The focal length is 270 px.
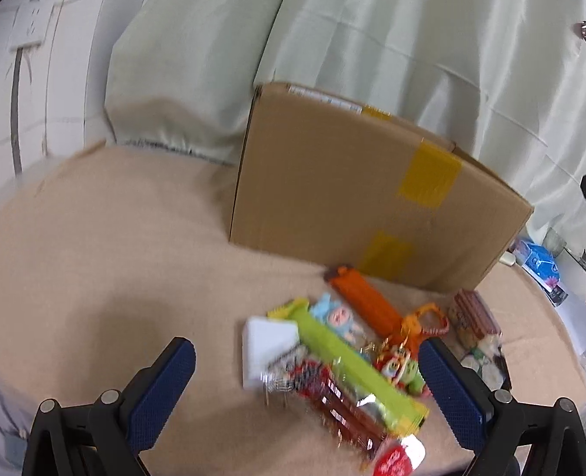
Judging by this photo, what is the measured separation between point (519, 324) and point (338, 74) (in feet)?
1.706

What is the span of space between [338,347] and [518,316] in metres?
0.383

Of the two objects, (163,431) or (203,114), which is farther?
(203,114)

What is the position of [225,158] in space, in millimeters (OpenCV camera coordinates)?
(-131, -155, 489)

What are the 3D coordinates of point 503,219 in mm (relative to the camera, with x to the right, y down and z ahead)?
(240, -27, 237)

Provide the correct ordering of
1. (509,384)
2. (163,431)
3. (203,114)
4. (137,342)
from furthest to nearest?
(203,114) → (509,384) → (137,342) → (163,431)

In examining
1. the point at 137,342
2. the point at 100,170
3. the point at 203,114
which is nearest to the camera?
the point at 137,342

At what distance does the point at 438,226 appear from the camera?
25.2cm

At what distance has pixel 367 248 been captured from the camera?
0.275 meters

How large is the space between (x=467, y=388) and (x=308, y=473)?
125 mm

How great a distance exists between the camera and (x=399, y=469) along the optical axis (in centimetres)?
12.0

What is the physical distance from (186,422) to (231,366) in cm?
5.4

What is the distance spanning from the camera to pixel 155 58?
303 millimetres

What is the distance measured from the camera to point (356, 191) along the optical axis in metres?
0.238

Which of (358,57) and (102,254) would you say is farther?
(358,57)

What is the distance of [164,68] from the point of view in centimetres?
32.0

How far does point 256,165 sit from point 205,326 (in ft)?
0.470

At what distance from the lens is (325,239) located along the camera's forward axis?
272 mm

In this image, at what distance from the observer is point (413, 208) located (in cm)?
24.3

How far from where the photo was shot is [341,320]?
0.211m

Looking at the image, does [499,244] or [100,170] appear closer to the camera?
[499,244]

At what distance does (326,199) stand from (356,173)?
0.122ft

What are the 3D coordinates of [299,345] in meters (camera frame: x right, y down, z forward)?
(0.004, 0.075, 0.174)
